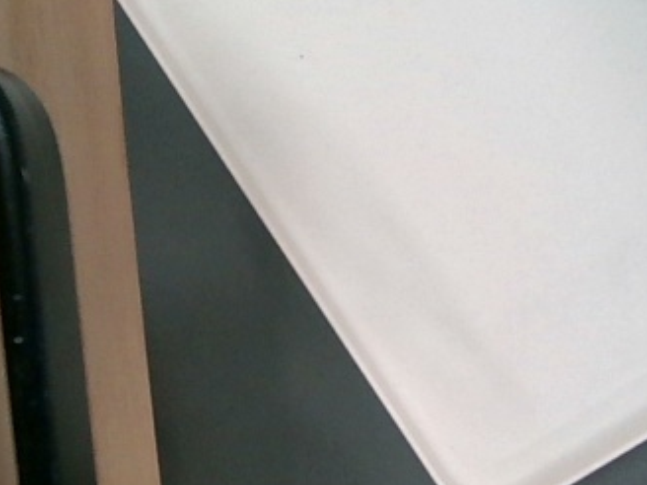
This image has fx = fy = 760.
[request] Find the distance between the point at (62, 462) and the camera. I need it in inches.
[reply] 4.6
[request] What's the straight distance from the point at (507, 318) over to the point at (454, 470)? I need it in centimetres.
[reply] 8.0
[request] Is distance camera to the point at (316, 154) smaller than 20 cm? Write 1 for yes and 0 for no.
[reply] 0
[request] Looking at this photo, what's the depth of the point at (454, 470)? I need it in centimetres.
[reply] 36.6
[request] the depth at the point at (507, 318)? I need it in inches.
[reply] 14.2
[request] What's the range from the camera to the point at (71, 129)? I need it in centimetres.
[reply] 21.7
